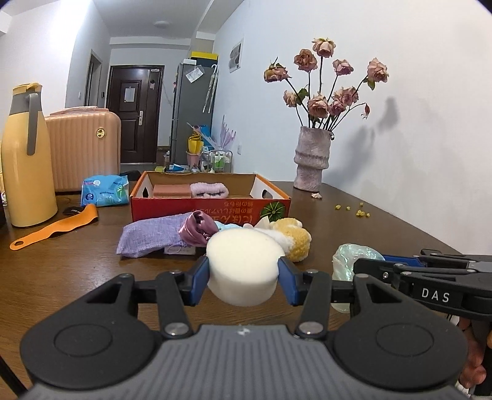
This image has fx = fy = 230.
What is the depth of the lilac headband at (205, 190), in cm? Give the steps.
True span ≈ 9.9 cm
Opposite edges: (190, 190), (228, 190)
Span in pixels = 228 - 190 = 38 px
Depth = focal length × true span / span in pixels = 230 × 9.9 / 38 = 59.9 cm
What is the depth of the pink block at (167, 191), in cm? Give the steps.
True span ≈ 9.9 cm
Opposite edges: (152, 191), (190, 191)
Span in pixels = 190 - 152 = 38 px
Depth = focal length × true span / span in pixels = 230 × 9.9 / 38 = 59.9 cm
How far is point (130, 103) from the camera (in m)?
3.91
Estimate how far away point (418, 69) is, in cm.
50.9
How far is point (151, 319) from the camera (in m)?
0.22
